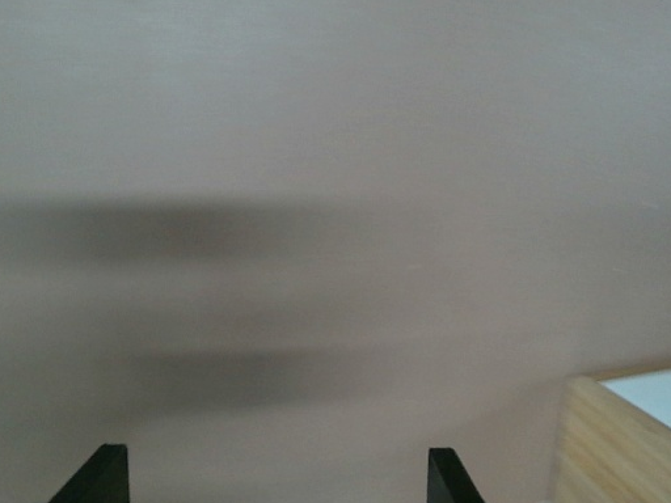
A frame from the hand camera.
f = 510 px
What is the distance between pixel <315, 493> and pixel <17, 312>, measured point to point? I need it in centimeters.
19.7 cm
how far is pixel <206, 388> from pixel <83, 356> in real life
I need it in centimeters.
6.4 cm
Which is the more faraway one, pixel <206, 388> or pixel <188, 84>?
pixel <206, 388>
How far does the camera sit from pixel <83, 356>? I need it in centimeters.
24.2 cm
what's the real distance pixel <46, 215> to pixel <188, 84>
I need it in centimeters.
8.7 cm
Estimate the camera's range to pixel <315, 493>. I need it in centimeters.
30.6 cm
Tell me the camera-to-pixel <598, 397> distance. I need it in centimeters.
33.4 cm
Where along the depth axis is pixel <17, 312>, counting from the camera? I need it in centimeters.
22.8 cm
